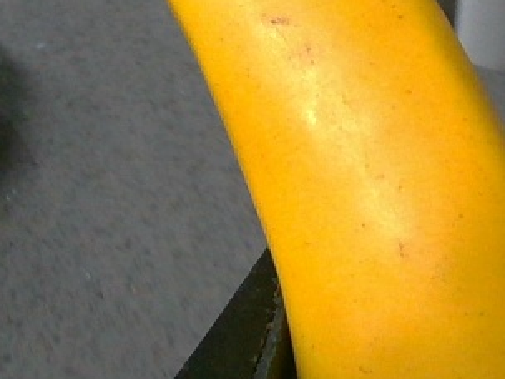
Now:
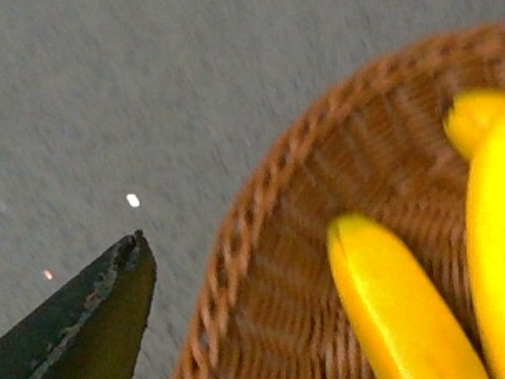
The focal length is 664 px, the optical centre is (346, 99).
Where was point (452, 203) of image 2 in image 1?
out of view
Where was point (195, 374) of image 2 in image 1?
out of view
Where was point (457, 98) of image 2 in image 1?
out of view
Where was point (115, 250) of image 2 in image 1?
on the gripper
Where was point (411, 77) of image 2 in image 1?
out of view
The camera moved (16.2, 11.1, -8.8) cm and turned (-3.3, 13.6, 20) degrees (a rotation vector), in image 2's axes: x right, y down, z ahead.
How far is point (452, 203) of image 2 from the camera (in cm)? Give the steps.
Match in image 1: out of view, so can't triangulate
Depth by eye ~ 31.3 cm
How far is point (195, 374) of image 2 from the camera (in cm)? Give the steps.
Match in image 1: out of view, so can't triangulate
Depth by eye ~ 23.2 cm
